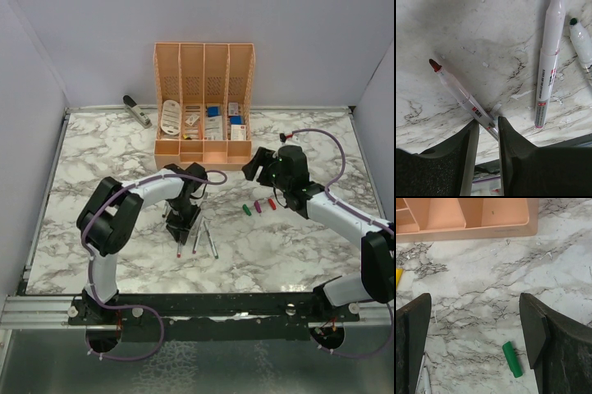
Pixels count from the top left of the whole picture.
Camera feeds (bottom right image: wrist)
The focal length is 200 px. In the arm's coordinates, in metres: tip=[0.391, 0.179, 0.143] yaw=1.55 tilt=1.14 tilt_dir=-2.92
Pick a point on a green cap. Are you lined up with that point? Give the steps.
Green cap: at (513, 359)
Spot straight below the gripper: (523, 303)
Error right in the image: about -0.014 m
Error up in the image: about -0.067 m
Image right, in the arm's axes = (cos(yaw), sin(yaw)) = (cos(1.55), sin(1.55)) = (0.021, 1.000)
Image up, in the arm's axes = (-sin(yaw), cos(yaw)) = (-1.000, 0.021)
Move = error right * image right + error up * image up = -0.014 * (0.021, 1.000) + (-0.067) * (-1.000, 0.021) = (0.067, -0.015) m
Goal = tip + move = (0.391, 0.179) + (0.067, -0.015) = (0.458, 0.164) m
Distance to move = sqrt(0.067^2 + (-0.015)^2) = 0.069 m
Lined up (within 0.02 m)? 0.069 >= 0.02, so no
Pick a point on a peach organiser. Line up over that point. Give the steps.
Peach organiser: at (473, 233)
Spot straight below the gripper: (523, 303)
Error right in the image: about -0.056 m
Error up in the image: about 0.094 m
Image right, in the arm's axes = (cos(yaw), sin(yaw)) = (cos(1.55), sin(1.55)) = (0.021, 1.000)
Image up, in the arm's axes = (-sin(yaw), cos(yaw)) = (-1.000, 0.021)
Move = error right * image right + error up * image up = -0.056 * (0.021, 1.000) + 0.094 * (-1.000, 0.021) = (-0.095, -0.054) m
Goal = tip + move = (0.391, 0.179) + (-0.095, -0.054) = (0.296, 0.125) m
Distance to move = sqrt((-0.095)^2 + (-0.054)^2) = 0.109 m
Lined up before moving (within 0.02 m)? 0.109 >= 0.02, so no
